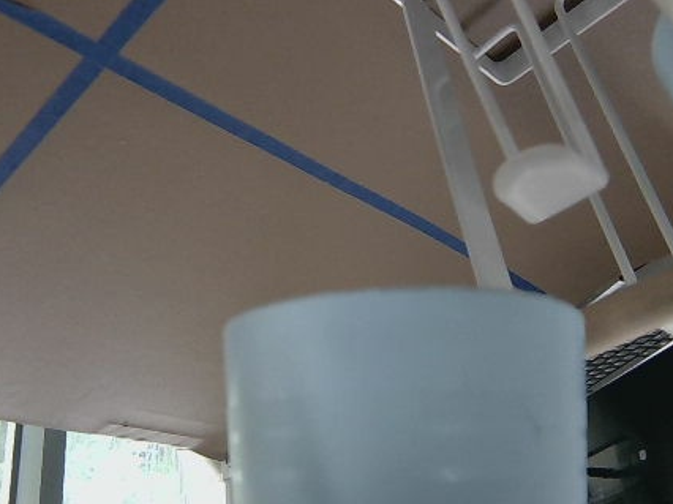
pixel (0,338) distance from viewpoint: 19.7 in
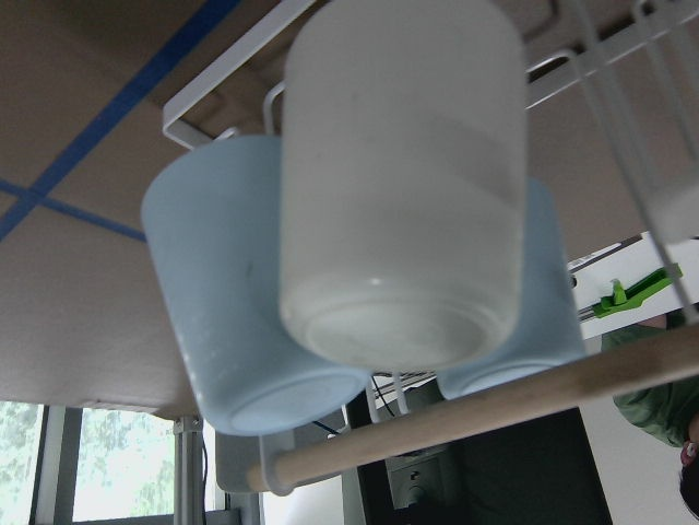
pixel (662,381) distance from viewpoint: 5.6 in
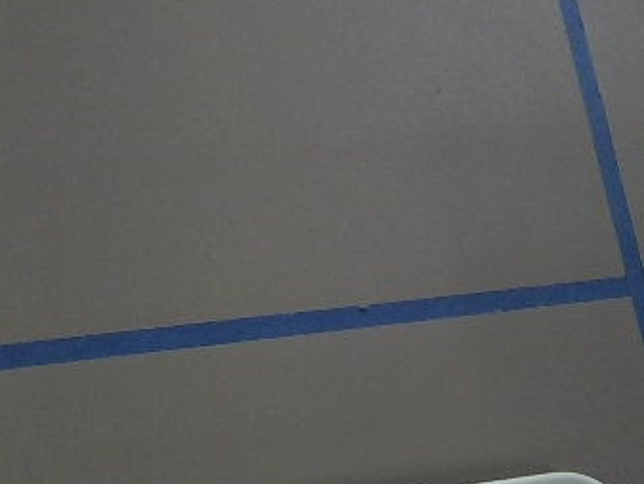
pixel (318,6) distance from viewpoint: 16.7 in
